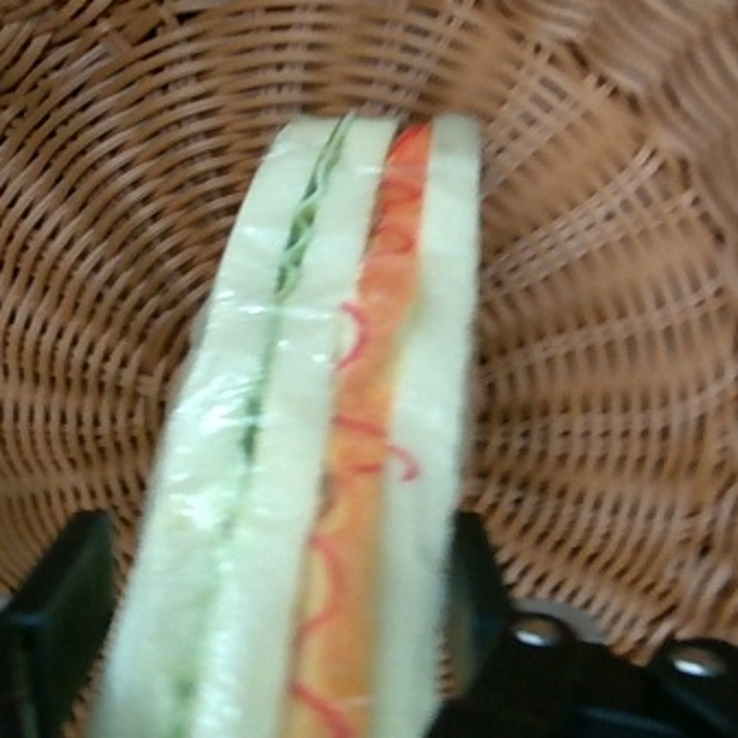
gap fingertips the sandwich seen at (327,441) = 3.5 centimetres
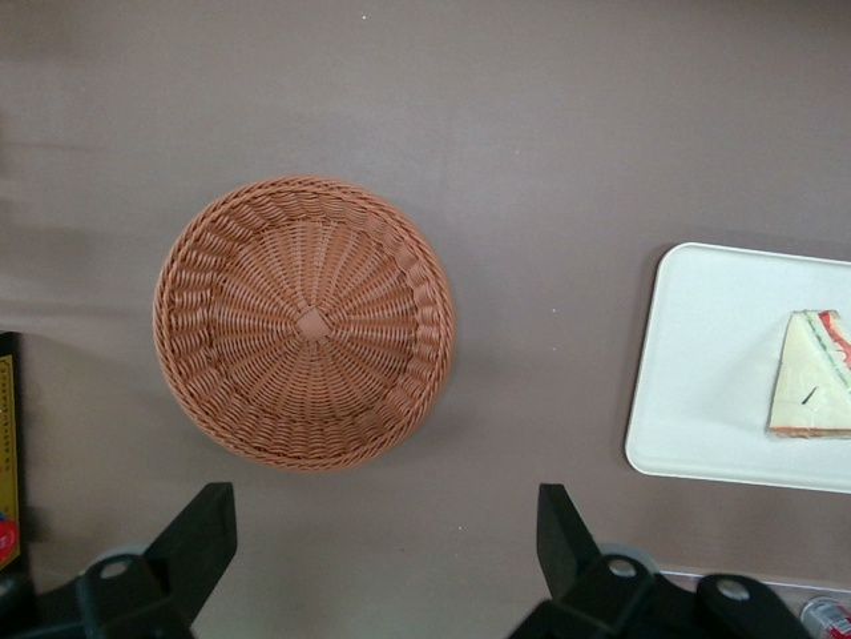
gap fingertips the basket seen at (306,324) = 40.2 centimetres
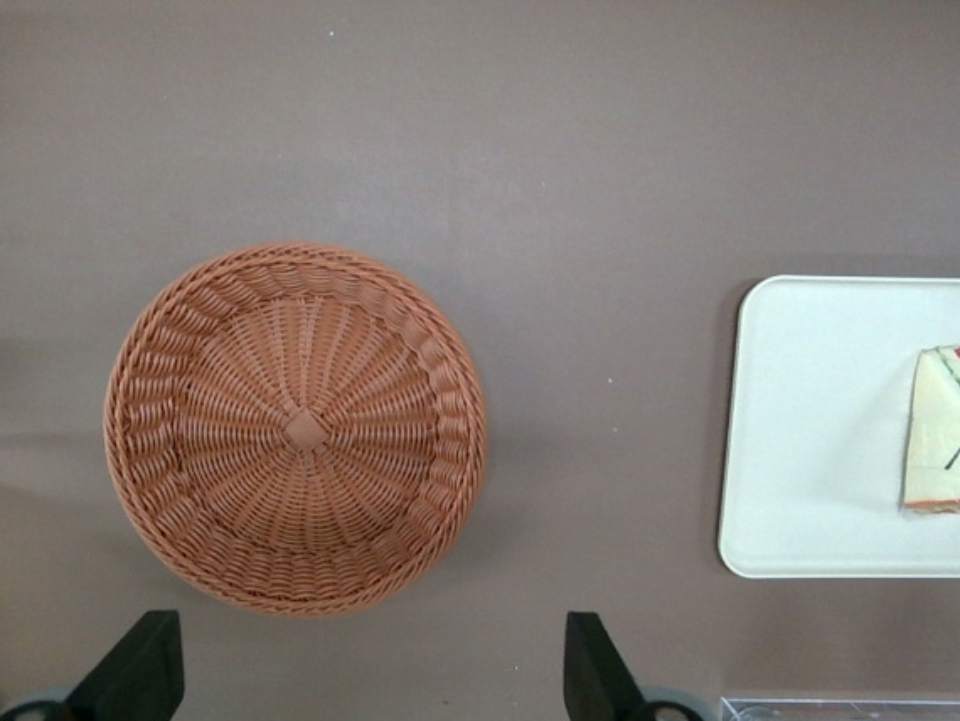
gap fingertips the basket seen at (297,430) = 39.2 centimetres
